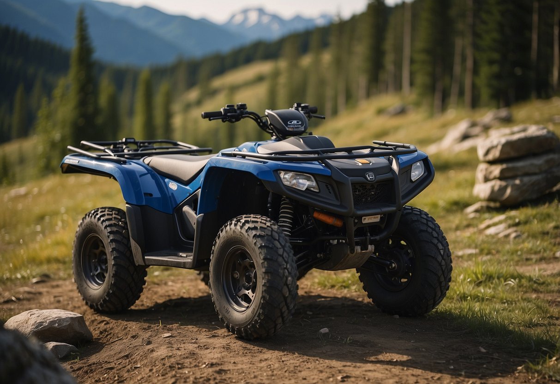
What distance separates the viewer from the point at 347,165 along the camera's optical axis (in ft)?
16.1

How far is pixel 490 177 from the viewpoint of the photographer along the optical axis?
35.5 ft

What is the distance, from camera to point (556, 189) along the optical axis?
34.6 feet

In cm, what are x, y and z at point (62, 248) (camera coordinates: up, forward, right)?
(-102, 1034, -392)

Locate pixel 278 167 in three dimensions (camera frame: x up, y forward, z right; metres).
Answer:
(0.20, 4.63, -0.01)

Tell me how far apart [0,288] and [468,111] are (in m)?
34.3

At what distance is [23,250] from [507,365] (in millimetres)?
9262

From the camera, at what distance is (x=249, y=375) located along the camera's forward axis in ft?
13.3

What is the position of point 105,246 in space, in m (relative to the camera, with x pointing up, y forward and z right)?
(-0.59, 6.21, -1.89)

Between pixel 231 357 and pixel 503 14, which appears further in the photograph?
pixel 503 14

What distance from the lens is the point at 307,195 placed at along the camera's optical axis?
15.3ft

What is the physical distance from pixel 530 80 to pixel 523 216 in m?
32.2

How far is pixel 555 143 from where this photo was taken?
1080 centimetres

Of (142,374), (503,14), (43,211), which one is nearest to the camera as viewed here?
(142,374)

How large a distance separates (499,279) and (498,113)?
19.5m

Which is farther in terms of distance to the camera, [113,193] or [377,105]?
[377,105]

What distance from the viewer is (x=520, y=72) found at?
38281mm

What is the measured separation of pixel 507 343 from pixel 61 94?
66261mm

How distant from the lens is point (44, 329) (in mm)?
5234

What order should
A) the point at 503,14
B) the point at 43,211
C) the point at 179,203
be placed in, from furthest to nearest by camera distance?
the point at 503,14, the point at 43,211, the point at 179,203

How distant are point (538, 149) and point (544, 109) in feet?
51.8

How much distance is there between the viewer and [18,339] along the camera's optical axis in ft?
7.85

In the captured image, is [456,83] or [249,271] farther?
[456,83]
